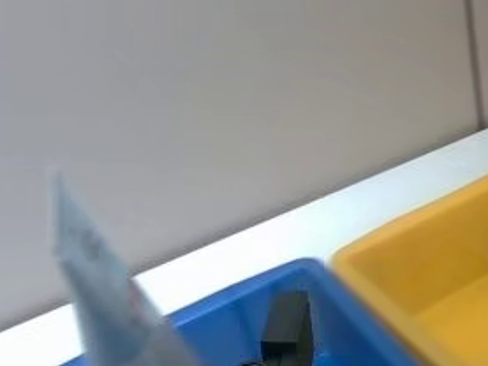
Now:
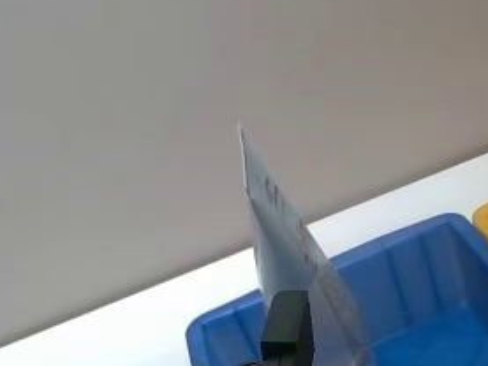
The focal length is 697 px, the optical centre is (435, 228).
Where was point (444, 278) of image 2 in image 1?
hidden
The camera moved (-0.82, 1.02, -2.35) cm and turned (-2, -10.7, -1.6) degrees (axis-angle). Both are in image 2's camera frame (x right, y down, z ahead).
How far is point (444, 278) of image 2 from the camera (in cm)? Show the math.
Match in image 1: hidden, so can't triangulate
Estimated depth ≈ 40.8 cm
